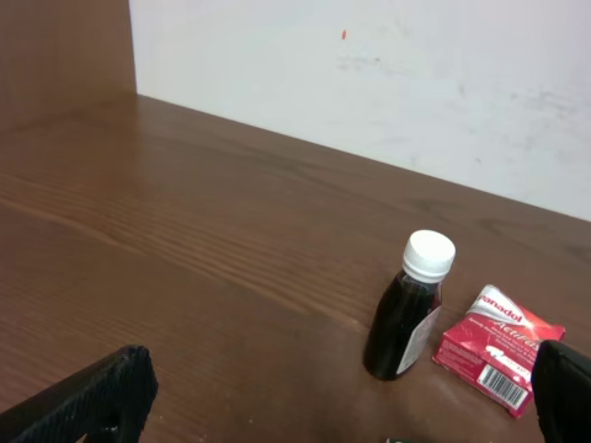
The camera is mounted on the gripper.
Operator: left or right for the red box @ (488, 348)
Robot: right
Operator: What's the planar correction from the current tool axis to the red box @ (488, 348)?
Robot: right: 11.2 centimeters, then down: 13.5 centimeters
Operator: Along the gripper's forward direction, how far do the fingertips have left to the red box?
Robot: 14.7 centimeters
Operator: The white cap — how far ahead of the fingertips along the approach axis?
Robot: 13.5 centimeters
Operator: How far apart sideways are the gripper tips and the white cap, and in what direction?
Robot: right: 5.7 centimeters
